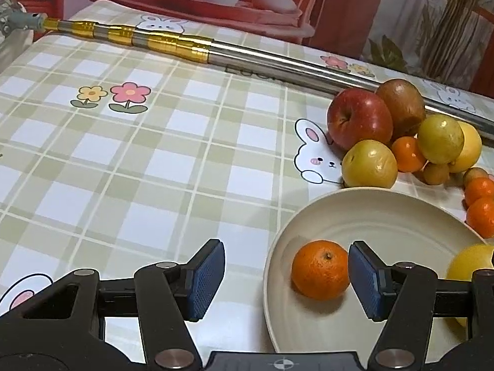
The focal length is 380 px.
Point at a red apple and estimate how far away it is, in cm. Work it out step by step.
Position in the image: (359, 116)
Edges: (327, 122), (390, 112)
Size in pixels = √((390 - 327)² + (122 - 112)²) = 64 px
Actual size ≈ 5.9 cm
Depth = focal length × actual size / size in pixels = 380 × 5.9 / 64 = 35.0 cm
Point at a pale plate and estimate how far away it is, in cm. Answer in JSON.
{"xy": [404, 227], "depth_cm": 28.8}
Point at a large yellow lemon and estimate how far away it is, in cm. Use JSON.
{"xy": [470, 152], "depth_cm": 35.4}
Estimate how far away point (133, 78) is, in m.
0.372
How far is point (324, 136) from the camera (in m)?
0.375
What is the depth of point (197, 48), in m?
0.419
